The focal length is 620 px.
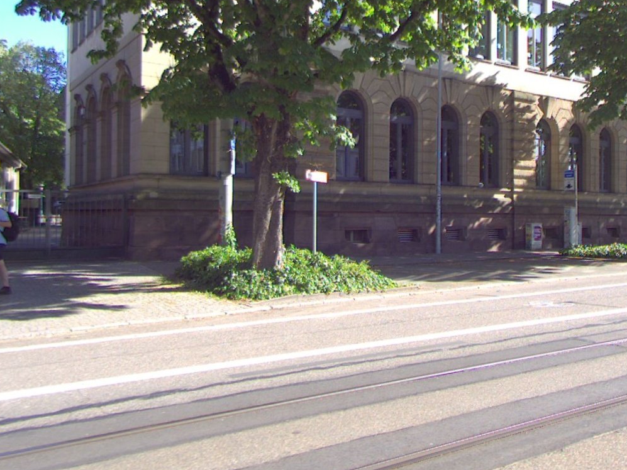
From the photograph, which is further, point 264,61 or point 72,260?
point 72,260

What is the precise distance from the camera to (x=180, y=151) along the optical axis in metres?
18.6

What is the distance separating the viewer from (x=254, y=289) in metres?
11.6

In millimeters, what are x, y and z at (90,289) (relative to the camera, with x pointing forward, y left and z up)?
(12313, 4304, -1003)

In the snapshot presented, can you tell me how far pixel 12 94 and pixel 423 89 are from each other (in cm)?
4934

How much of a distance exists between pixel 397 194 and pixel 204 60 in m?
11.0

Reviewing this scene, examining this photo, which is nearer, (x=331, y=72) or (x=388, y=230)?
(x=331, y=72)

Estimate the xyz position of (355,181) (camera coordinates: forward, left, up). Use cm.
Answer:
(2054, -141, 173)

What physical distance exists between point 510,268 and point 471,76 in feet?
30.3

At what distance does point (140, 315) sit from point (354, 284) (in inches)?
176

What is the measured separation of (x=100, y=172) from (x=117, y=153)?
7.44 ft

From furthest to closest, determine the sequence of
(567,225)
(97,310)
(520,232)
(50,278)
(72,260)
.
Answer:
1. (520,232)
2. (567,225)
3. (72,260)
4. (50,278)
5. (97,310)

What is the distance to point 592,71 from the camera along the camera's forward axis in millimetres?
23520

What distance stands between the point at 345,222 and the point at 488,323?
39.0 feet

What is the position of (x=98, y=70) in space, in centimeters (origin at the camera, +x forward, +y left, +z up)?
(2123, 728, 541)

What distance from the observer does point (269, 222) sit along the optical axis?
1237 centimetres

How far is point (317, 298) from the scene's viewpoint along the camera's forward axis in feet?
38.1

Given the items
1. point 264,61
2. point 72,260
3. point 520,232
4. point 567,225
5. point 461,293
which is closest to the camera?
point 264,61

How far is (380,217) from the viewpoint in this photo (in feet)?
68.9

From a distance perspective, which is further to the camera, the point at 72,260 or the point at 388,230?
the point at 388,230

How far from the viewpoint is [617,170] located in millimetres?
28573

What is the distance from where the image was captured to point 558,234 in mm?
25944

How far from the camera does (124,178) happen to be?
18428 mm
